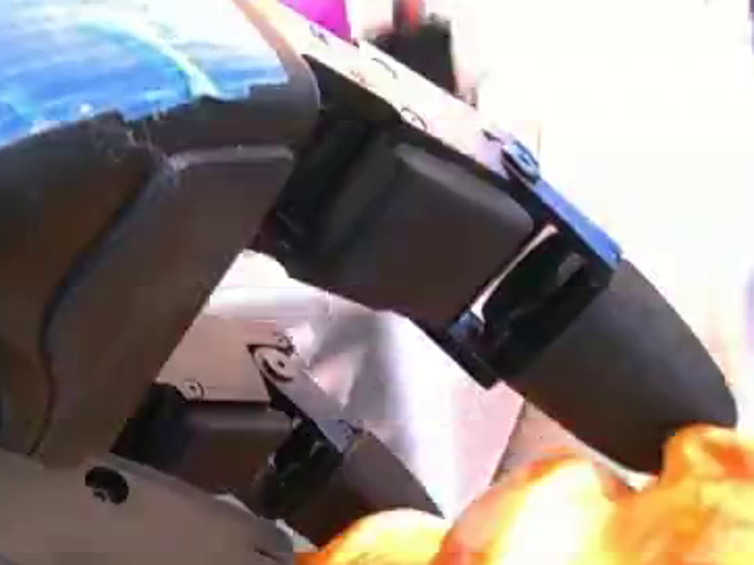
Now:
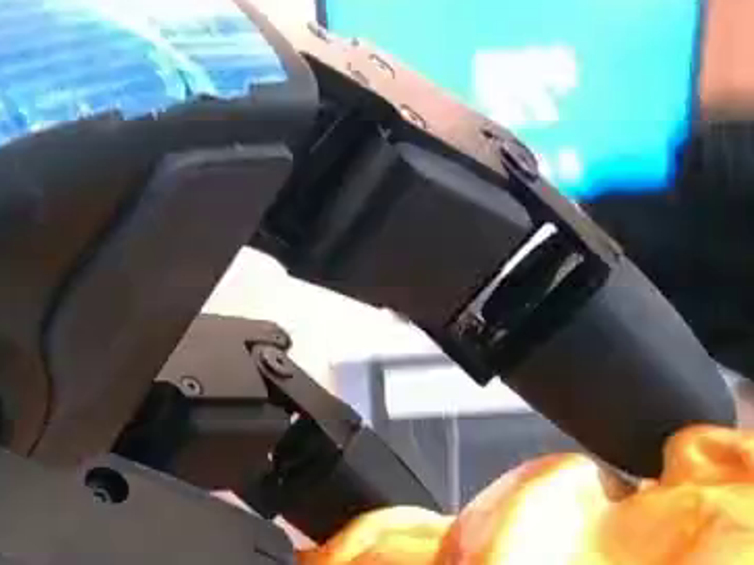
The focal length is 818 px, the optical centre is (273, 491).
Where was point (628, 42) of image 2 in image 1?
out of view
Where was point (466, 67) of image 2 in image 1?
out of view
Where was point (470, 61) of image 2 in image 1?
out of view
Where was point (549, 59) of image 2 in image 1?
out of view
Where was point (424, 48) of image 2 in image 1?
out of view
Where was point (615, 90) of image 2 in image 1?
out of view
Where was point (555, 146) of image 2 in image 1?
out of view
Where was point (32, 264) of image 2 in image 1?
on the gripper
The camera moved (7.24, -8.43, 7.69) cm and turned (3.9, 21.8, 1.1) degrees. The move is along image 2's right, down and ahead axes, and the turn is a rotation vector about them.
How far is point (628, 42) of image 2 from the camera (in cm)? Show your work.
Same point in image 1: out of view, so can't triangulate
Depth ≈ 95.4 cm
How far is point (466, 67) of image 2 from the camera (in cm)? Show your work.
Same point in image 1: out of view, so can't triangulate
Depth ≈ 96.9 cm
